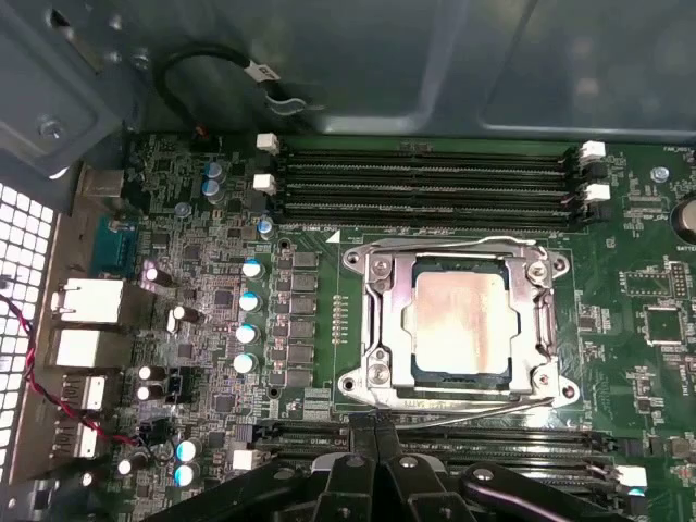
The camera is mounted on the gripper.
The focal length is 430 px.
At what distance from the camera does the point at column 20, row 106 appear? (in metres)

0.129 m, roughly.

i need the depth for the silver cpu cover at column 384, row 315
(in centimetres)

It's about 18.7 cm away.

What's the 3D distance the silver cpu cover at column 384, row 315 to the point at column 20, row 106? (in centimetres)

The distance is about 14.7 cm.

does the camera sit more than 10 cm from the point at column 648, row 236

yes

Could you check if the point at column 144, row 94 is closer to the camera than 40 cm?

yes

